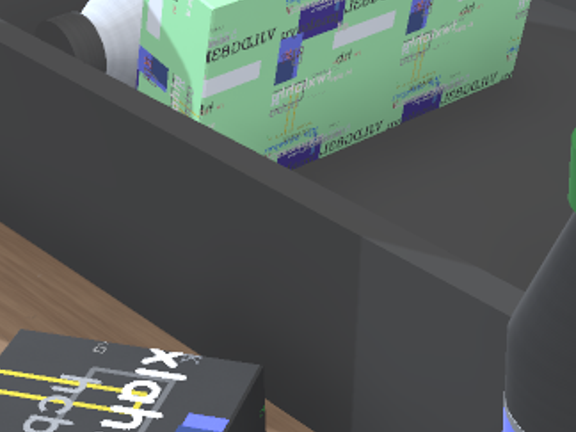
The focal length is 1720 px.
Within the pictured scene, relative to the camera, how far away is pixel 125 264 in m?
0.559

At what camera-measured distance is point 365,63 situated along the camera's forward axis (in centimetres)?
63.4

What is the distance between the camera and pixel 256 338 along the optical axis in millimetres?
513

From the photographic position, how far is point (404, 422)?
469 millimetres

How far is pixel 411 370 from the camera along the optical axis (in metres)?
0.458

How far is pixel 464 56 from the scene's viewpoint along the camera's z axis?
2.220ft

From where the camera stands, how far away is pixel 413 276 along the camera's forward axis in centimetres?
44.3

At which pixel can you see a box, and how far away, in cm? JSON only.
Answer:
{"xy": [347, 8], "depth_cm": 60.8}
